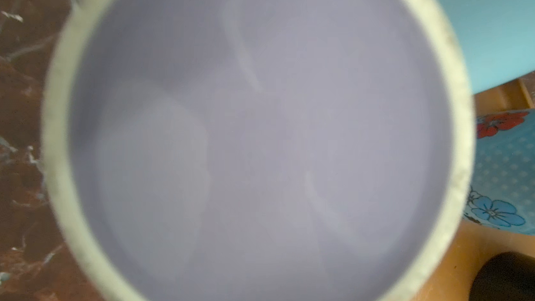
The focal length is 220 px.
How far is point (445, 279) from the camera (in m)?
0.18
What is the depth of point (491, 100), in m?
0.18
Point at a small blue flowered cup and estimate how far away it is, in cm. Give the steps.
Pixel: (521, 195)
Opposite edges: (518, 111), (518, 232)
Span in pixels = 232 - 111 = 121 px
Real span ≈ 7.4 cm
Depth = focal length · real span / span in pixels = 220 · 7.4 / 121 = 13.5 cm
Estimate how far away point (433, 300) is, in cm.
18.2
